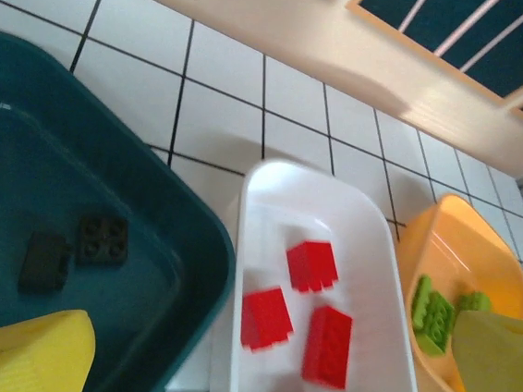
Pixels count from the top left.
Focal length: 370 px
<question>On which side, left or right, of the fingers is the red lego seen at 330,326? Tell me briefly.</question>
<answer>It's right for the red lego seen at 330,326.</answer>
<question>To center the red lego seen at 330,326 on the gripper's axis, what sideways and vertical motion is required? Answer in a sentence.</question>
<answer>The gripper should go 2.1 inches to the right and 6.8 inches down.</answer>
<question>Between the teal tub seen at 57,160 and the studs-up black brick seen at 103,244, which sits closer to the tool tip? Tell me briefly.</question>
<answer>Should be the studs-up black brick.</answer>
